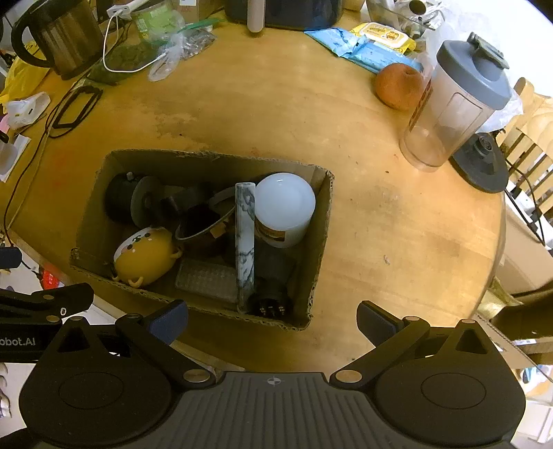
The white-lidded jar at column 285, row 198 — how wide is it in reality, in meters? It measures about 0.050 m.
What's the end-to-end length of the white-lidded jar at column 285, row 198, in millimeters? My estimate is 71 mm.
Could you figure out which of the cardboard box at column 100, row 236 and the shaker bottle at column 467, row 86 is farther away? The cardboard box, by depth.
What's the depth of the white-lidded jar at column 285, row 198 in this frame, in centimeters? Somewhere near 22.0 cm.
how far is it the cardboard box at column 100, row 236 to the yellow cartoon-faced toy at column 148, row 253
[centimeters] I'd say 7.5 cm.
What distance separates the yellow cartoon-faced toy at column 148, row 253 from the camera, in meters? I'd say 0.221 m.
